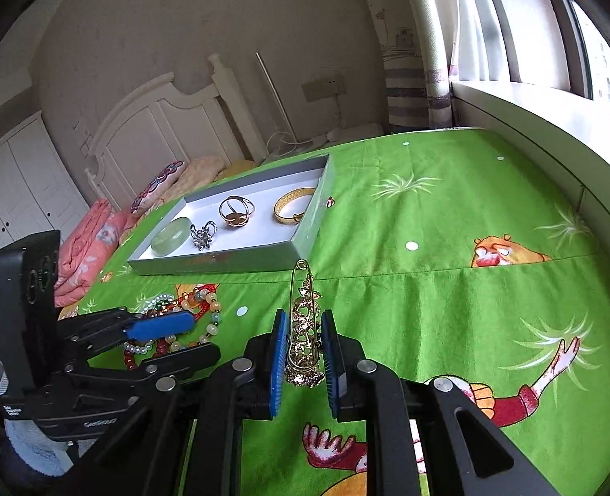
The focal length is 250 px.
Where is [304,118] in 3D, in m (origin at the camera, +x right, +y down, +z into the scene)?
(-0.003, -0.576, 0.999)

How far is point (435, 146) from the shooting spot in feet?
0.978

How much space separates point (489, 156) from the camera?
0.784 ft

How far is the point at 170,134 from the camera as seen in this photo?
1100 millimetres

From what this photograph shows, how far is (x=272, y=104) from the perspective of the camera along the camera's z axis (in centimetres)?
97.4

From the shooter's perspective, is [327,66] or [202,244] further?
[327,66]

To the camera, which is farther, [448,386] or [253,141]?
[253,141]

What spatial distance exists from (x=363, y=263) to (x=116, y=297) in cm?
36.9

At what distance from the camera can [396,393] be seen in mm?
62

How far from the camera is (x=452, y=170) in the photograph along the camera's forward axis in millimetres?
241

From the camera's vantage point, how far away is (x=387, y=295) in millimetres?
156

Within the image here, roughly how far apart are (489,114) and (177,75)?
1293 mm

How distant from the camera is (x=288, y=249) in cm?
19.3

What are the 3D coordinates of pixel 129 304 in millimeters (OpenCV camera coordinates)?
(-241, 76, 272)

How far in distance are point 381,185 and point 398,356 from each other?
197mm

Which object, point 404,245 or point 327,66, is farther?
point 327,66

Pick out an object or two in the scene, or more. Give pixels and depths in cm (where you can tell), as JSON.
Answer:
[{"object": "pink quilt", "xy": [88, 249]}, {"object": "white window sill", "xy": [526, 105]}, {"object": "green sheet", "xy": [443, 233], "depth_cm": 17.7}, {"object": "grey box", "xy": [302, 245], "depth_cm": 20.1}, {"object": "gold brooch pin", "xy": [304, 334], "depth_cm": 11.4}]

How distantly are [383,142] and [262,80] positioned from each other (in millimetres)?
844
